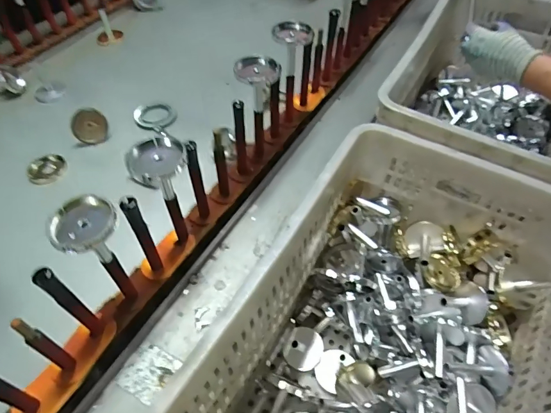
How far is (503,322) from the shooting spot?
0.60 metres

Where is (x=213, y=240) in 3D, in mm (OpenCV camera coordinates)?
(-91, 50, 593)

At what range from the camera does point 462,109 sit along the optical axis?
95.8 cm

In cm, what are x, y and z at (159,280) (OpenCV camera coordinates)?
(-15.6, 9.9, 54.0)

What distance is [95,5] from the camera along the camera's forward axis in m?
1.01

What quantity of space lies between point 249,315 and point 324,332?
0.27m

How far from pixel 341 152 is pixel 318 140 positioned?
19.0 centimetres

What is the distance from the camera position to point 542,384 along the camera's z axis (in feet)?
1.46

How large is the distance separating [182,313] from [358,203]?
32.2 centimetres

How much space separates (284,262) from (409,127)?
317 millimetres

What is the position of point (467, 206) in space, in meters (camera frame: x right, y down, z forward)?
(0.282, 0.000, 0.592)

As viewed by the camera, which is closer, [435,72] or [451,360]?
[451,360]

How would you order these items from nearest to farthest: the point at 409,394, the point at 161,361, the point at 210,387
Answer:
the point at 210,387
the point at 161,361
the point at 409,394

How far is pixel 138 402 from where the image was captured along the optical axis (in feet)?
1.53

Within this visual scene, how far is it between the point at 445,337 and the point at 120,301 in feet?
1.50

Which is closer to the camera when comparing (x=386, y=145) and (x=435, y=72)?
(x=386, y=145)

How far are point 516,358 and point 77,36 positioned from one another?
111.9cm

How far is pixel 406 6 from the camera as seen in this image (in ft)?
3.38

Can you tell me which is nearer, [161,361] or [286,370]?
[161,361]

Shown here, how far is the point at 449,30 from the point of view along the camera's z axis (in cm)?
92.2

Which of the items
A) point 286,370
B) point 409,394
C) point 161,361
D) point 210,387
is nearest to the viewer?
point 210,387

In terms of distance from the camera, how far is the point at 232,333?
0.43 meters

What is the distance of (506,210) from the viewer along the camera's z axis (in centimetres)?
62.0
